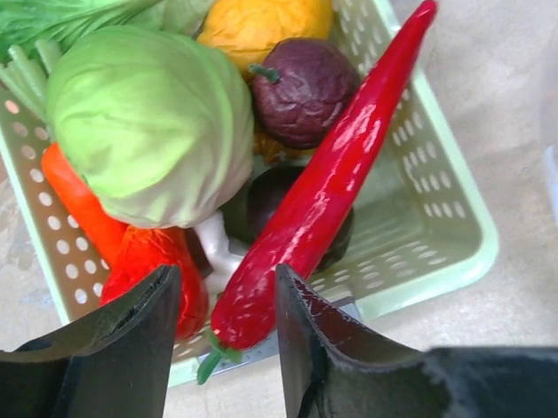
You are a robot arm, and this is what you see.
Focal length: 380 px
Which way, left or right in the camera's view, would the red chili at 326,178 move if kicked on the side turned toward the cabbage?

Right.

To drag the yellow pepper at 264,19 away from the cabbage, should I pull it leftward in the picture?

No.

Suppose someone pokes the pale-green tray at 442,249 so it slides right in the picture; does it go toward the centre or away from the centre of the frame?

Away from the centre.

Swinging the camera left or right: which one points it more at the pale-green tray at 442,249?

Right.

